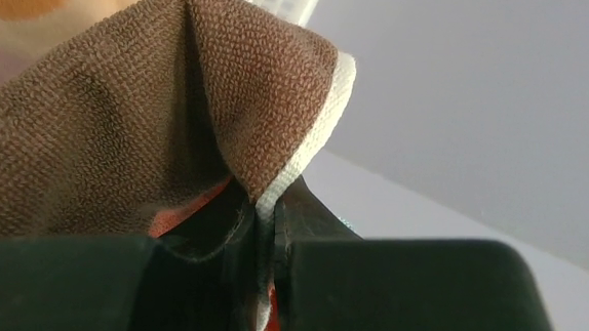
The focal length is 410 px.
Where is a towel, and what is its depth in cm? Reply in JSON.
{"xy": [191, 91], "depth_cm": 11.6}
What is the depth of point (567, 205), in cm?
43.7
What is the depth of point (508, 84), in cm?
40.2
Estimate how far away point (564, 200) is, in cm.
43.5
